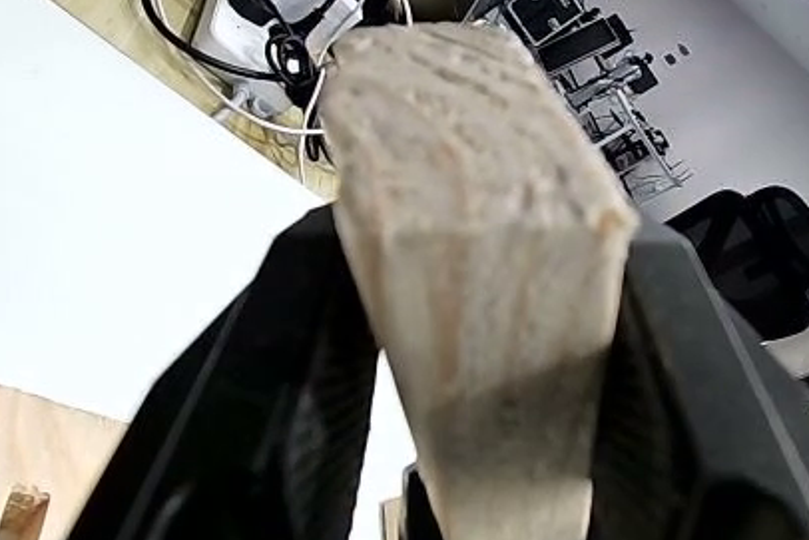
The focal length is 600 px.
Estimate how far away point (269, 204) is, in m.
0.448
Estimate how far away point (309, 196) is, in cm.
49.7
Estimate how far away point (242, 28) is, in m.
0.506
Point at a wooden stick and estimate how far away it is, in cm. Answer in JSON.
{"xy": [487, 224], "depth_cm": 5.6}
